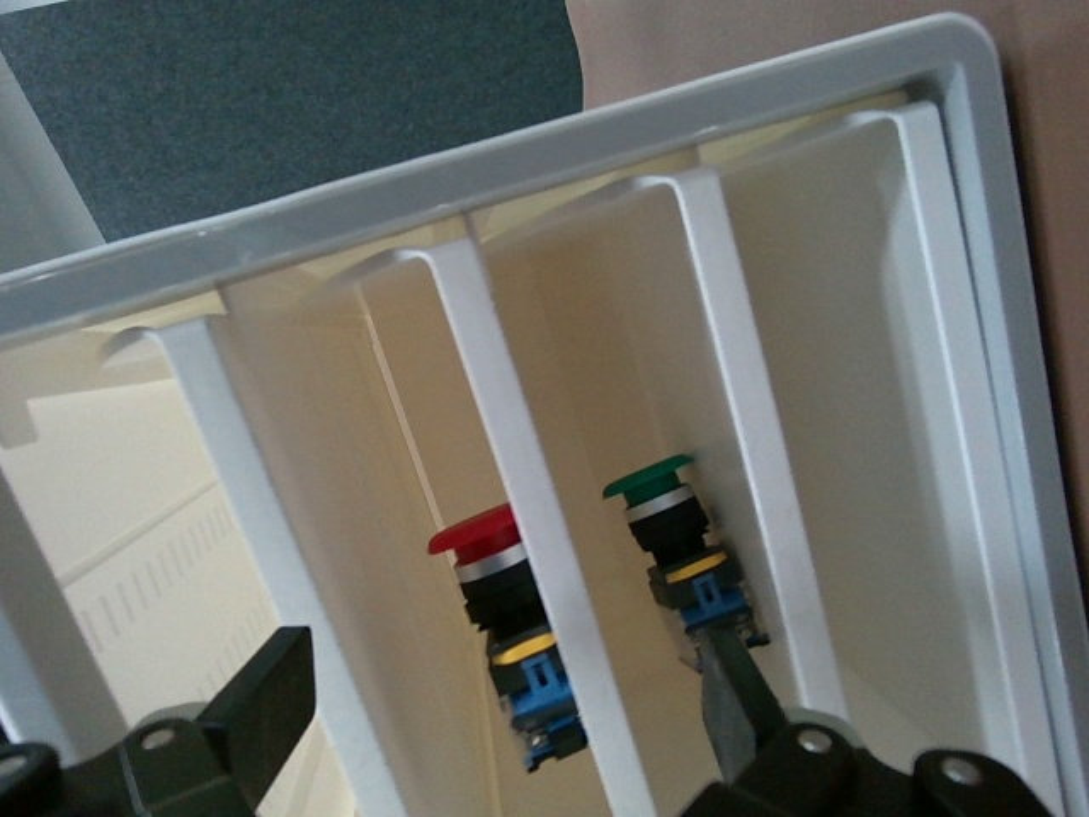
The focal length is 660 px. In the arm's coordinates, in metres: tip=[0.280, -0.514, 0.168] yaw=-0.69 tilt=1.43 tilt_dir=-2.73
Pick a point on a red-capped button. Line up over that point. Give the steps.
Red-capped button: pixel (473, 537)
Spot straight below the gripper: (1025, 478)
Error right in the picture ≈ -0.042 m
Error up in the picture ≈ -0.027 m
Picture right, in the arm's axes = (cos(yaw), sin(yaw)) = (cos(-0.69), sin(-0.69)) = (0.771, -0.637)
Picture up, in the arm's axes = (-sin(yaw), cos(yaw)) = (0.637, 0.771)
Move = error right × picture right + error up × picture up = -0.042 × (0.771, -0.637) + (-0.027) × (0.637, 0.771) = (-0.050, 0.006) m
Goal = tip + move = (0.280, -0.514) + (-0.050, 0.006) = (0.230, -0.508) m
Length of the move = √((-0.050)² + 0.006²) = 0.050 m
Lined up already (within 0.02 m)? 0.050 ≥ 0.02, so no
